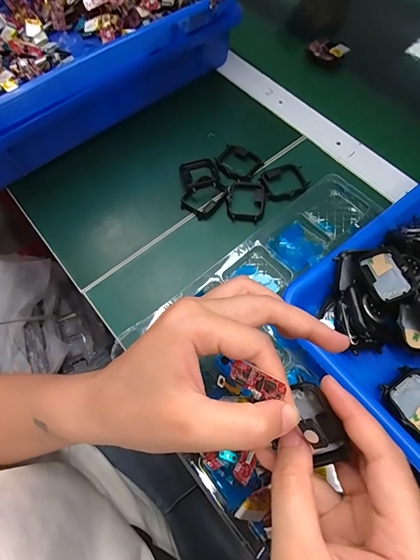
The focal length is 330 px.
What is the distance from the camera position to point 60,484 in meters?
0.264

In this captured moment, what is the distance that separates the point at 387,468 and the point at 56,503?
22.9cm

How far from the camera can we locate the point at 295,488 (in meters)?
0.152

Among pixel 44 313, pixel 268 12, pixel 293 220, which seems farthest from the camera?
pixel 268 12

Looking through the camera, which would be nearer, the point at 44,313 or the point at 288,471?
the point at 288,471

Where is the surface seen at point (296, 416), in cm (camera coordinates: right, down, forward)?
(4.1, 6.5, 15.9)

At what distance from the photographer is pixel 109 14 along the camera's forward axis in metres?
0.369

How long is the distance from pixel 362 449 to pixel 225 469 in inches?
4.79

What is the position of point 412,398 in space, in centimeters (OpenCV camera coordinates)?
(14.4, 8.5, 23.7)

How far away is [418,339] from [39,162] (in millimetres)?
398

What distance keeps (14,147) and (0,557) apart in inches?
12.54

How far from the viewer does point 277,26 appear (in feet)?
4.034

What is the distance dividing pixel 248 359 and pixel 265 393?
0.76 inches

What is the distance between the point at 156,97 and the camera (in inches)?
15.74

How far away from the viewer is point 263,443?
0.481ft

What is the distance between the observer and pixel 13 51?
333 mm

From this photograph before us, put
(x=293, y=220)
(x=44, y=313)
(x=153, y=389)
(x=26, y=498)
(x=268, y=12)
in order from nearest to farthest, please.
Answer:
(x=153, y=389) → (x=26, y=498) → (x=293, y=220) → (x=44, y=313) → (x=268, y=12)

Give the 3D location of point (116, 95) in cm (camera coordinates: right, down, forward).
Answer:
(-10.0, -19.7, 35.5)

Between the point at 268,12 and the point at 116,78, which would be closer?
the point at 116,78

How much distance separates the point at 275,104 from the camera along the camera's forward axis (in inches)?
15.80

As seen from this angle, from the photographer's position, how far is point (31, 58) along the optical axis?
0.339 meters

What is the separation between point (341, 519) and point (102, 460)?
0.287 metres

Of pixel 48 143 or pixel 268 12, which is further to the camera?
pixel 268 12
